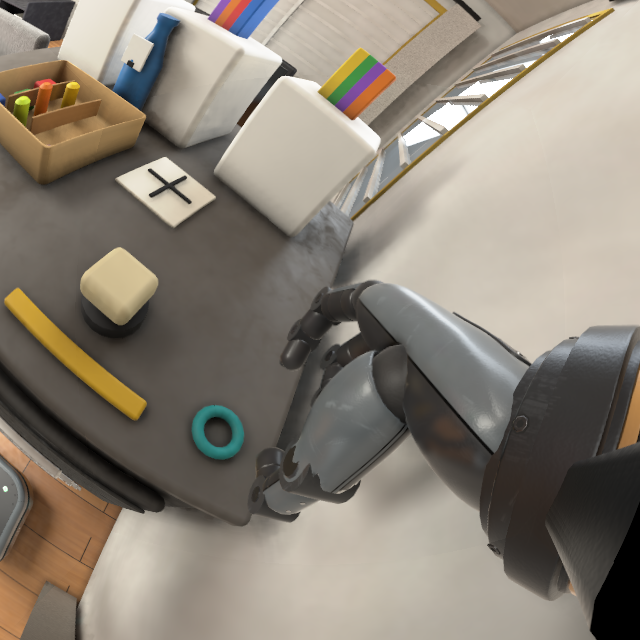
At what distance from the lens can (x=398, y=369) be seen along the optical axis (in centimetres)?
8.3

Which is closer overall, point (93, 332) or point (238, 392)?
point (93, 332)

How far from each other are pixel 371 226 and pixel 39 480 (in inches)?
63.42

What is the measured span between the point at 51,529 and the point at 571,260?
1.709 meters

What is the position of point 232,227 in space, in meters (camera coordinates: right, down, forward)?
(-0.112, -0.118, 0.376)

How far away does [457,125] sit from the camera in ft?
2.014

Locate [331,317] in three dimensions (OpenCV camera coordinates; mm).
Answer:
(6, -1, 169)

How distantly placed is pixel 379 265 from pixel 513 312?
0.284 metres

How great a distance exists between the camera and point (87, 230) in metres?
0.233

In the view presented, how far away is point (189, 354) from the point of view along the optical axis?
25.4cm

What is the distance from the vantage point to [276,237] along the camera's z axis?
427mm

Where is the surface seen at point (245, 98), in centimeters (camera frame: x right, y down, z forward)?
(-12.2, -36.4, 41.3)

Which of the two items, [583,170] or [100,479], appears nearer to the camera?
[583,170]

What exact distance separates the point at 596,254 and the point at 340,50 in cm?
225.8

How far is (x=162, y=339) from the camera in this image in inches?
9.54

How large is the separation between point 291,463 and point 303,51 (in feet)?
7.936

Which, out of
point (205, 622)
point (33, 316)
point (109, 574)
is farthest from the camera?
point (109, 574)

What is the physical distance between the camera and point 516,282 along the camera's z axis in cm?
19.8

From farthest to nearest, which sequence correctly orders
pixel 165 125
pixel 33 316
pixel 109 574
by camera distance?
pixel 109 574
pixel 165 125
pixel 33 316

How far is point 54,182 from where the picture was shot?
0.725 ft

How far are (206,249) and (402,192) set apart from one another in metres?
0.480

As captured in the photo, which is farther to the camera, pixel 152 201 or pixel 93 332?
pixel 152 201

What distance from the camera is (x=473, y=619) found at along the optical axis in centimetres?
7.7
